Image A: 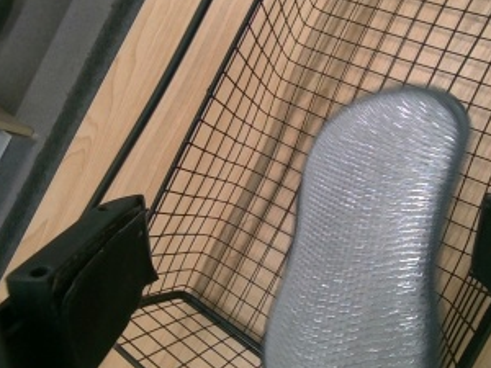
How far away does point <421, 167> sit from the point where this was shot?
approximately 18.1 centimetres
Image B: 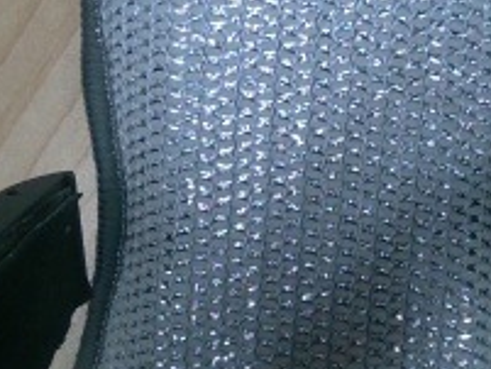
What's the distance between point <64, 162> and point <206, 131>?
approximately 6.0 centimetres
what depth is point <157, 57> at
approximately 7.7 centimetres
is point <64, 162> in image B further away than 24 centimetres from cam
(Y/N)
N
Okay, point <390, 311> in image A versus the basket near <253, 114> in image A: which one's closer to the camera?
point <390, 311> in image A
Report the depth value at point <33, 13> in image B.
approximately 12.2 centimetres
